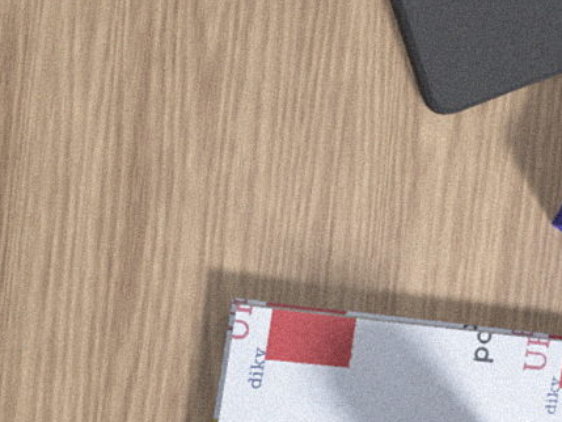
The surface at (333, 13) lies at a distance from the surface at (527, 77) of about 8.3 cm.
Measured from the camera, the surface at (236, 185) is 25.6 cm away.
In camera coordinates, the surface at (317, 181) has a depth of 26.3 cm.
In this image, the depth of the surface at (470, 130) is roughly 27.5 cm.
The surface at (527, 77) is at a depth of 26.9 cm.
